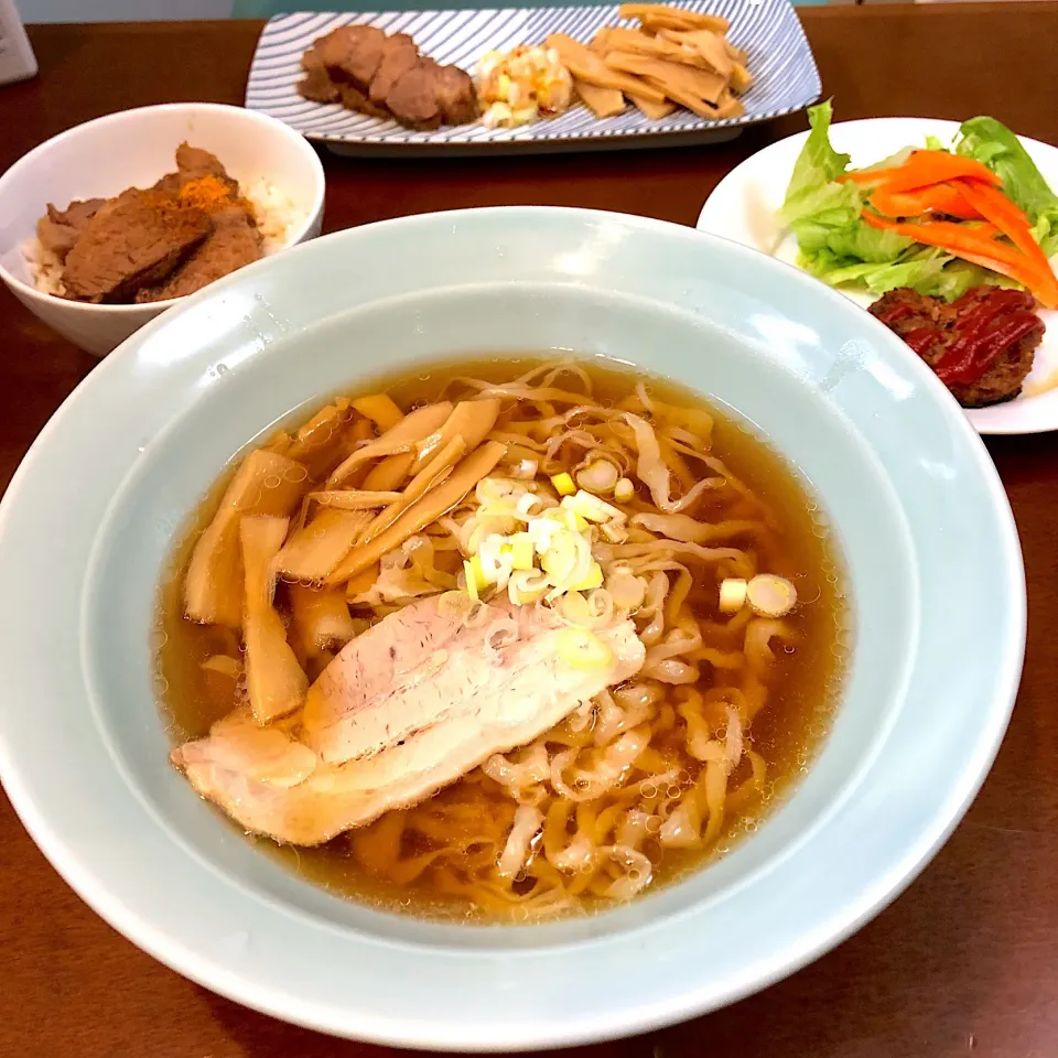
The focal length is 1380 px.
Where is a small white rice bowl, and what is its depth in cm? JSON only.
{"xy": [256, 195], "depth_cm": 46.5}
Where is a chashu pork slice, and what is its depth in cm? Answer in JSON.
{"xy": [401, 721], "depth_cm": 35.3}
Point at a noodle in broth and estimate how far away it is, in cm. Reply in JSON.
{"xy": [655, 574], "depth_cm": 38.1}
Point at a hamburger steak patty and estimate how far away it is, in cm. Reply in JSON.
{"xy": [969, 337], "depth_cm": 41.7}
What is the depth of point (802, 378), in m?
0.366
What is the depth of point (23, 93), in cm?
53.6
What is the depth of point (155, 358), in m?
0.356
